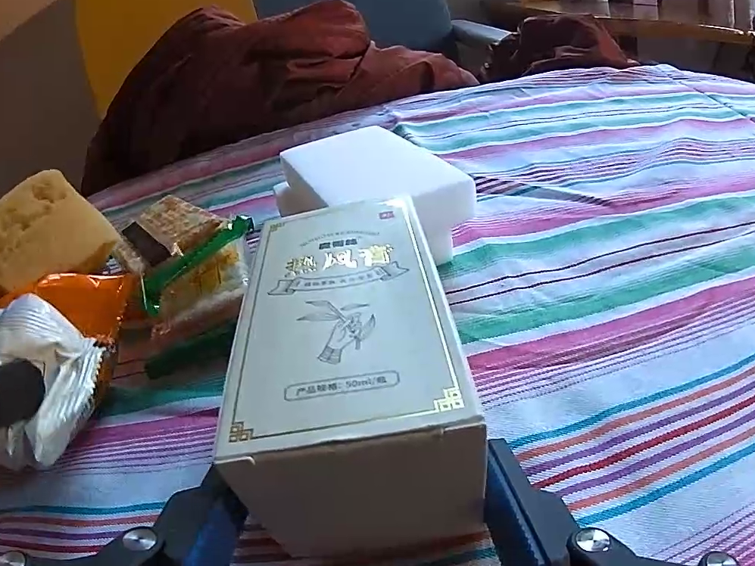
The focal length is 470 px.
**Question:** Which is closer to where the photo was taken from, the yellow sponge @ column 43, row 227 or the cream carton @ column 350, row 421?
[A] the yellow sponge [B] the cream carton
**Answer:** [B]

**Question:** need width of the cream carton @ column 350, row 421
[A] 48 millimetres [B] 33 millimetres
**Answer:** [A]

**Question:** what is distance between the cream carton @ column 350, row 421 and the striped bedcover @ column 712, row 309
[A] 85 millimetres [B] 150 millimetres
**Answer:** [B]

